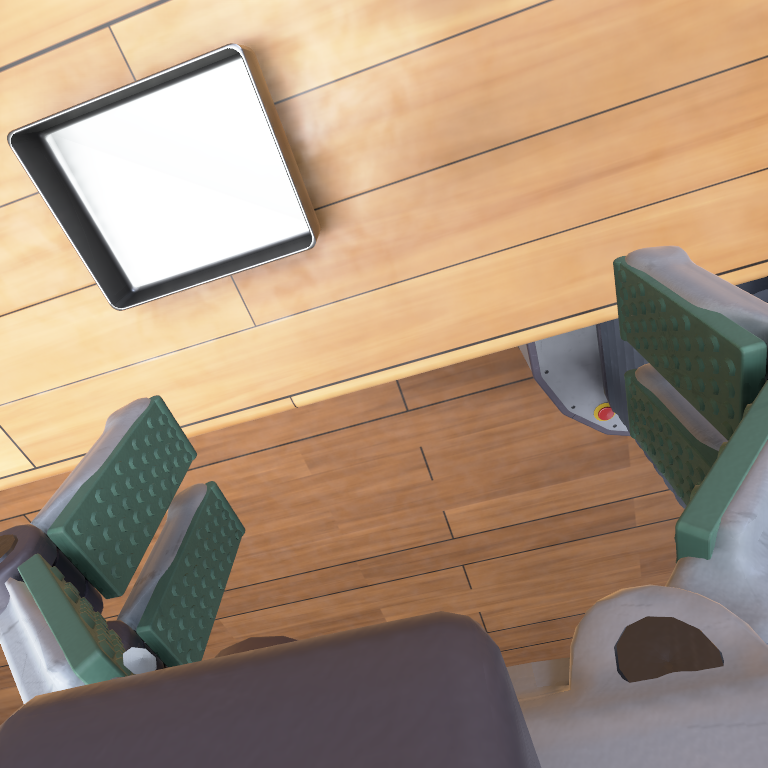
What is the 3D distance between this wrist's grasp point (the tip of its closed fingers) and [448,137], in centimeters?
33.1

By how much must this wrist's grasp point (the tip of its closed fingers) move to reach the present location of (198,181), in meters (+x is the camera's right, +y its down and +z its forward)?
(-0.151, -0.167, 0.274)

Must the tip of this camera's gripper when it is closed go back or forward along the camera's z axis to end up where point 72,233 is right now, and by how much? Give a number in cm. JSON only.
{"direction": "forward", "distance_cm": 26.2}

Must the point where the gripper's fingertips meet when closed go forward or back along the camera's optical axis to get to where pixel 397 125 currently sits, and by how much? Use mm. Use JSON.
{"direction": "forward", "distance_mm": 258}

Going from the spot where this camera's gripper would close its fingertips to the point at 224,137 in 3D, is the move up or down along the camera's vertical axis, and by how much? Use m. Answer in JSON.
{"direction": "up", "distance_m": 0.195}

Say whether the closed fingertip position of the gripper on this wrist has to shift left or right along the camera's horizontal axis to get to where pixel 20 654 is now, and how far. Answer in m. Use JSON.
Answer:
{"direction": "left", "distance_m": 0.058}

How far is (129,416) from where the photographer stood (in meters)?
0.123

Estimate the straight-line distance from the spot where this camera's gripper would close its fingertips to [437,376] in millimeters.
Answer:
1233

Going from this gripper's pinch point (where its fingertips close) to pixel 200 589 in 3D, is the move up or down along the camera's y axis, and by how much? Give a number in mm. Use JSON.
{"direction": "down", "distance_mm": 42}

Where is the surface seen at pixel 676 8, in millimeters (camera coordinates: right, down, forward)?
(202, -259, 358)

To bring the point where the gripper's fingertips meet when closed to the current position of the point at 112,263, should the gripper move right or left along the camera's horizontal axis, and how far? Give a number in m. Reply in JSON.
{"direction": "left", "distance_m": 0.233}

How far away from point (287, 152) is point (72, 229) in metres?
0.177

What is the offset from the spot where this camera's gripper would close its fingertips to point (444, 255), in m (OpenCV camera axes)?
(0.047, -0.118, 0.309)

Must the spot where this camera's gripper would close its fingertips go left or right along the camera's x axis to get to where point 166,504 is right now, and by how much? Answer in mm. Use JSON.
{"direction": "left", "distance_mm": 56}

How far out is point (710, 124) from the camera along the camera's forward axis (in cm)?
39.5

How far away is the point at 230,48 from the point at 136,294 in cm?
21.3

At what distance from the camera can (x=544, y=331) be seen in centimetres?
48.3

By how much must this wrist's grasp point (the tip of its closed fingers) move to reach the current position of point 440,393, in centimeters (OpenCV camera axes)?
(14.6, 1.8, 125.3)

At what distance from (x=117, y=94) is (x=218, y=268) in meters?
0.136

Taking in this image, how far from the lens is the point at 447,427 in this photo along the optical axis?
144.6 centimetres
